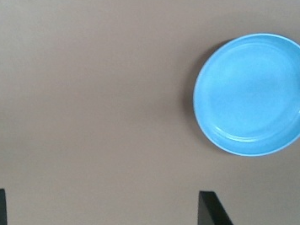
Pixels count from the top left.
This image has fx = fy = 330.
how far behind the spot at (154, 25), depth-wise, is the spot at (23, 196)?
Roughly 3 inches

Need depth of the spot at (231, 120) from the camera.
Roughly 21 inches

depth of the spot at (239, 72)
Roughly 21 inches

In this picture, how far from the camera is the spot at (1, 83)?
Roughly 20 inches

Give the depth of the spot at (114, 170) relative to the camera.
Roughly 22 inches

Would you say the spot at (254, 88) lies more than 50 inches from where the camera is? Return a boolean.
False

